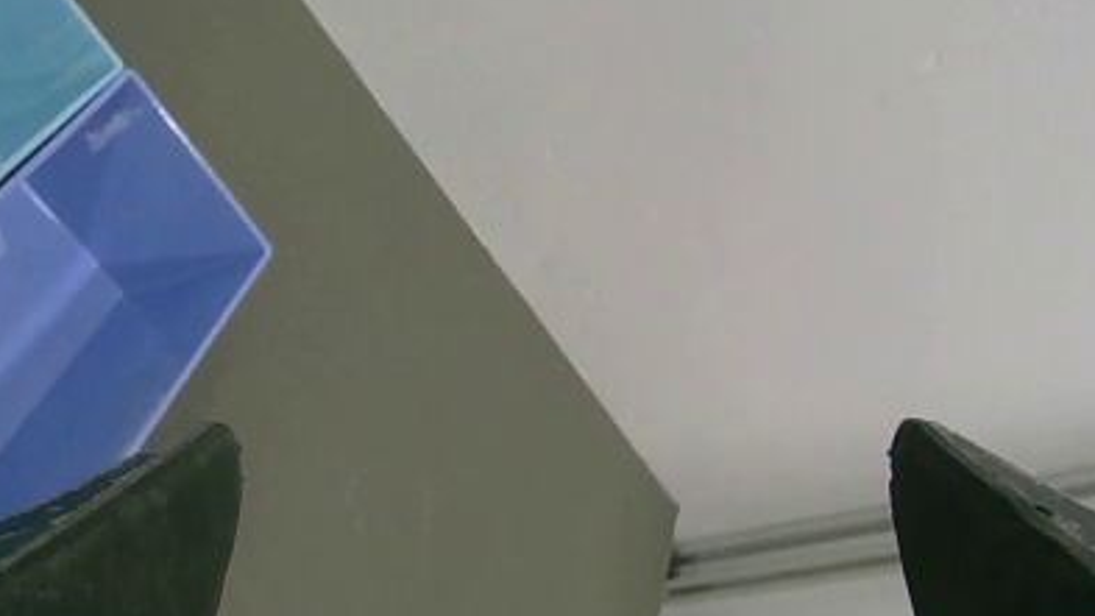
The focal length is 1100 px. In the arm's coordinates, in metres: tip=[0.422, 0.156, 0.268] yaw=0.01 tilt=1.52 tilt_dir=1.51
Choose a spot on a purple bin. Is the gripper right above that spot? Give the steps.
Purple bin: pixel (6, 319)
Where the gripper would land: left of the image
Offset right in the image ≈ 0.033 m
Offset up in the image ≈ 0.126 m
Image right, in the arm's axes = (cos(yaw), sin(yaw)) = (cos(0.01), sin(0.01)) = (1.000, 0.010)
Image up, in the arm's axes = (-sin(yaw), cos(yaw)) = (-0.010, 1.000)
Move = offset right × image right + offset up × image up = 0.033 × (1.000, 0.010) + 0.126 × (-0.010, 1.000) = (0.032, 0.126) m
New position = tip + move = (0.422, 0.156) + (0.032, 0.126) = (0.454, 0.282) m
Length of the move = √(0.032² + 0.126²) = 0.130 m
Lined up (within 0.02 m)? 0.130 ≥ 0.02, so no
